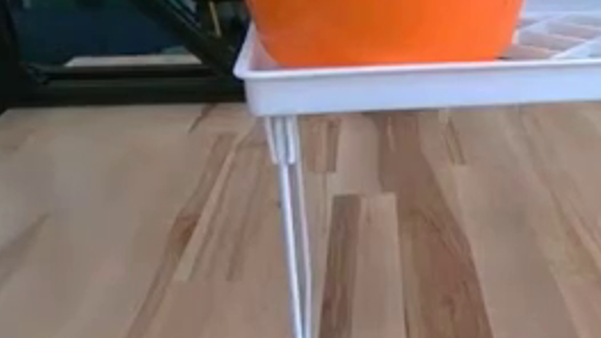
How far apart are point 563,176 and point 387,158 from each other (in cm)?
13.9

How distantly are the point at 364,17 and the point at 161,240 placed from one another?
0.889 feet

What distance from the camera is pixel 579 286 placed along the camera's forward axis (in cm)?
39.6

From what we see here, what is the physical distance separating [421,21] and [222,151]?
0.38 m

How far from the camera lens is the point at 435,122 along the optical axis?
66.2 centimetres

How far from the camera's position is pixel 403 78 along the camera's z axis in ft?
0.86

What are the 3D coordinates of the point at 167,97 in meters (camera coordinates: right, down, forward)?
(-0.125, -0.068, 0.771)

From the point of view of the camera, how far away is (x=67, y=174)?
2.003 ft

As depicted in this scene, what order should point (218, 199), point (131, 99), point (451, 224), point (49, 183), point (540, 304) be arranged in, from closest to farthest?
point (540, 304) < point (451, 224) < point (218, 199) < point (49, 183) < point (131, 99)

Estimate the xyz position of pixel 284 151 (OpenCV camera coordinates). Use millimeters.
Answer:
(-5, -6, 288)

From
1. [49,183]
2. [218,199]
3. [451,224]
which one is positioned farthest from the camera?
[49,183]

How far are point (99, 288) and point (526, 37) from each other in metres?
0.28

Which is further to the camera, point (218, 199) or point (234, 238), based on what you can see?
point (218, 199)

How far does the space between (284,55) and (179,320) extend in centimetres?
17.7

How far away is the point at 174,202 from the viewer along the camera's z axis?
54.9 cm

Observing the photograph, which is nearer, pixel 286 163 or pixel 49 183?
pixel 286 163

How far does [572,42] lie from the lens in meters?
0.32

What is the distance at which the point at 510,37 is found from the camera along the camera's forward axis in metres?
0.33

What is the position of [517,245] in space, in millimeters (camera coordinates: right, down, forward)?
(135, 47, 444)

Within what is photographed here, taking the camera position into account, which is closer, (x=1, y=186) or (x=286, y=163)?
(x=286, y=163)

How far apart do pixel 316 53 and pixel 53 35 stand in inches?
27.38

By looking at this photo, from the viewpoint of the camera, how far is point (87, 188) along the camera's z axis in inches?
22.97

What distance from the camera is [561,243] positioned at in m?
0.44
